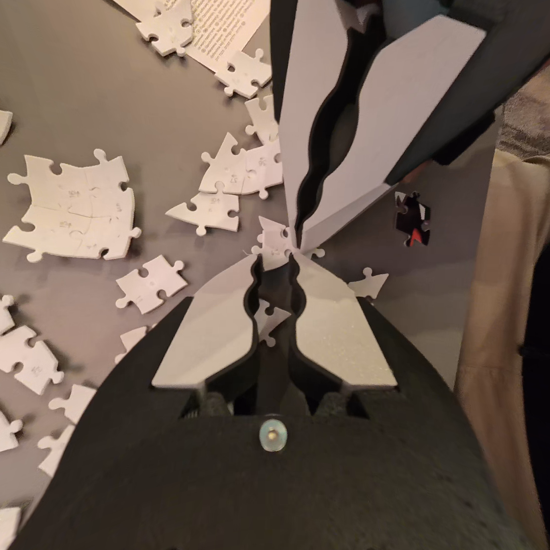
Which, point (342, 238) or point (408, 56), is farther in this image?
point (342, 238)

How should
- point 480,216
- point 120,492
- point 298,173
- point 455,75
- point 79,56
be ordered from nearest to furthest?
point 120,492 → point 455,75 → point 298,173 → point 79,56 → point 480,216

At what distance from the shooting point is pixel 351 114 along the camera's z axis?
0.115 m

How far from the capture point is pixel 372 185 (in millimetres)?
89

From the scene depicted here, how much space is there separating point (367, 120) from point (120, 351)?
162mm

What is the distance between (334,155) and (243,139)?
6.4cm

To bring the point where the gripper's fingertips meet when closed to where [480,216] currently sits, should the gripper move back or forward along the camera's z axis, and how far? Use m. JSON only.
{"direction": "forward", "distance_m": 0.028}

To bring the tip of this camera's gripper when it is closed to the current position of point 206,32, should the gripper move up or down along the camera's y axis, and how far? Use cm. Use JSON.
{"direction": "up", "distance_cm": 14.8}

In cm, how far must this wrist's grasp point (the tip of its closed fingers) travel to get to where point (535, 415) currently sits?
21.1

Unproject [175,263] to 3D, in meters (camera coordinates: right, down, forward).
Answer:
(-0.058, -0.007, 0.135)

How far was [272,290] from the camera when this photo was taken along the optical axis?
0.477 feet

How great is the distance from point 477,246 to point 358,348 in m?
0.162

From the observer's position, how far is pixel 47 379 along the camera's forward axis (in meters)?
0.119

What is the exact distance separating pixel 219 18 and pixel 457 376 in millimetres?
307

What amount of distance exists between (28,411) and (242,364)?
0.140 meters

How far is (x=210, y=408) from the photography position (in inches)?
2.24

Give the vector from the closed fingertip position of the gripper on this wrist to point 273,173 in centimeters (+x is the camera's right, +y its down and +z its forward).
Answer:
(-0.1, -5.3, 0.2)

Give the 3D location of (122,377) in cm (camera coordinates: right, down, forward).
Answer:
(-4.2, 2.9, 6.4)

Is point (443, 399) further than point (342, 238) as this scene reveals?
No

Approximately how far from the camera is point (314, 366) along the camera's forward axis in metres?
0.067

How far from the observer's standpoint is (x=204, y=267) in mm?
141

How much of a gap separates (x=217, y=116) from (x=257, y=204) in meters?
0.062

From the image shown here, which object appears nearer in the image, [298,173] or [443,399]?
[443,399]

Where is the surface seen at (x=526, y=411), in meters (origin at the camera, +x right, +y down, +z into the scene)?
(0.180, 0.098, 0.165)

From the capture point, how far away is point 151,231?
0.138 m

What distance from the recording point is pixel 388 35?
0.277ft

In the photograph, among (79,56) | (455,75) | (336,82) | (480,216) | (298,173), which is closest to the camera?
(455,75)
